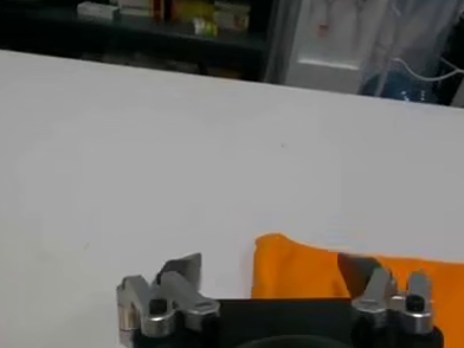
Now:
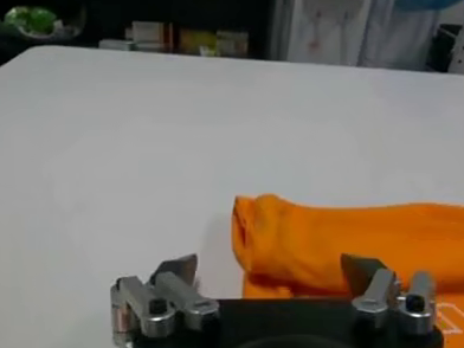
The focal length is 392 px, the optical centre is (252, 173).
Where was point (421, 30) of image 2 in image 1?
[442, 14]
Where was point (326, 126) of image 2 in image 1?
[383, 234]
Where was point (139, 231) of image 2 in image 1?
out of view
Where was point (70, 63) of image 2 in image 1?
[3, 83]
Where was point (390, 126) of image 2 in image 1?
out of view
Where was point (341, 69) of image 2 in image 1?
[385, 104]
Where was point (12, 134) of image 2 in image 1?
out of view
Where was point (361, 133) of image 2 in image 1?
[437, 251]
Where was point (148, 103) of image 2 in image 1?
[111, 179]
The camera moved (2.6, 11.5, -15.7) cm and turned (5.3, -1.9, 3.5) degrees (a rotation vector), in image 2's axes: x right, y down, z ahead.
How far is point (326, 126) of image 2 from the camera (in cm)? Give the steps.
In image 1: (383, 234)
Lens distortion: small
Corrected for the turn = (383, 234) rotated by (-5.3, 1.9, -3.5) degrees = (405, 264)
Shift in y = 264 - 126 = 138 px
Pixels from centre = 264 - 173 = 91 px
Depth = (focal length * move down - pixels from centre * move ahead) / shift = (392 * 11.5 - 91 * (-15.7)) / 138 = (4508 - (-1428.7)) / 138 = 5936.7 / 138 = 43.0 cm
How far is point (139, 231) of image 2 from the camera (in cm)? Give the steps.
In image 1: out of view, so can't triangulate
Depth ≈ 26.2 cm
